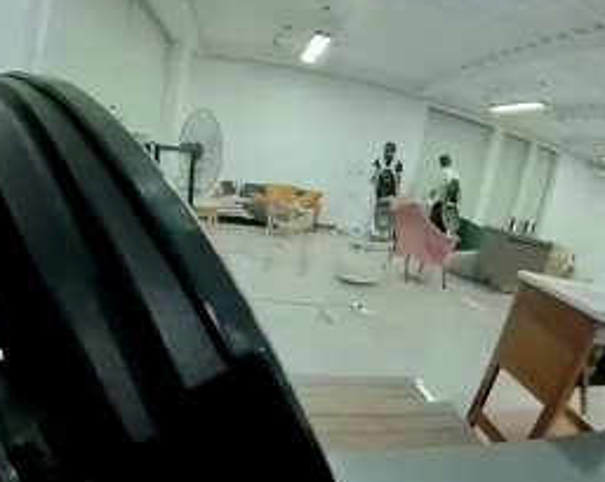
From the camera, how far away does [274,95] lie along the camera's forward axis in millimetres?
5930

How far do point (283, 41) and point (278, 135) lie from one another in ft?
4.847

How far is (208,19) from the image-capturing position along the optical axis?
15.788ft

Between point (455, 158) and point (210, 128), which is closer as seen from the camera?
point (210, 128)

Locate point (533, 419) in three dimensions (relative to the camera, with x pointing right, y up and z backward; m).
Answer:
(1.061, -0.764, -1.290)

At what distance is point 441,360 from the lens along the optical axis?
2.131 meters

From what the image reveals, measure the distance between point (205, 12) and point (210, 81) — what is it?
4.398 feet

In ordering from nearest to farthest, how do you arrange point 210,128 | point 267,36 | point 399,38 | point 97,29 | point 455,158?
point 97,29 → point 210,128 → point 399,38 → point 267,36 → point 455,158

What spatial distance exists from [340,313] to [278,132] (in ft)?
13.647

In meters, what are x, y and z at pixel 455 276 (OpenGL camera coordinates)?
(2.159, -0.440, -4.773)

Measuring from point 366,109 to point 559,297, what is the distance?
5.499 m

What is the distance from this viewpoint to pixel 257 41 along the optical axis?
552.4cm

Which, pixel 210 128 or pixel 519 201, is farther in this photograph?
pixel 519 201

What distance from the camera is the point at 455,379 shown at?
6.235 ft

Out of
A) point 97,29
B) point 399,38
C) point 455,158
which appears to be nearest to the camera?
point 97,29

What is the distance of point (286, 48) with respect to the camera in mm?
5581

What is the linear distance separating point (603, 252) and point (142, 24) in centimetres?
799.8

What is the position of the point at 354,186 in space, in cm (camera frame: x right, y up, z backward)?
(87.7, 94.0, -615.0)

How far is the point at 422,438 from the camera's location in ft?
3.490

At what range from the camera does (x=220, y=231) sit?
5186mm

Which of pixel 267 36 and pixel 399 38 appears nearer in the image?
pixel 399 38

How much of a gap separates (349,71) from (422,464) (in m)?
6.103

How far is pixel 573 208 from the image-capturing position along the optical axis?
5808 millimetres
